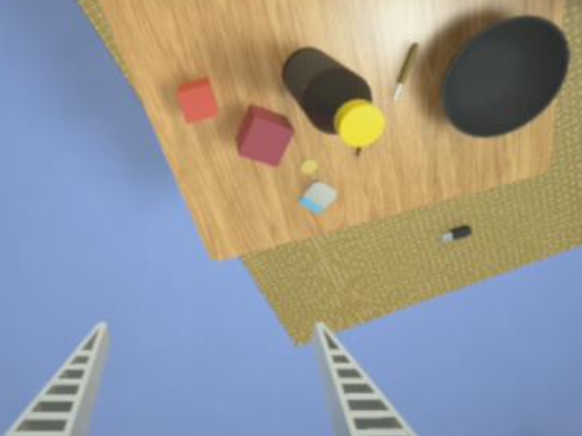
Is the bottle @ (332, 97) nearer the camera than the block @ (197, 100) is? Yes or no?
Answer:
Yes
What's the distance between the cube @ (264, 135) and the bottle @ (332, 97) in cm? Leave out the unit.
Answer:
11.3
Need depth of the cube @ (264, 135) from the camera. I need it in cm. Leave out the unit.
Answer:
37.0
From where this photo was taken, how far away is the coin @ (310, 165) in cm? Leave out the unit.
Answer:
45.0
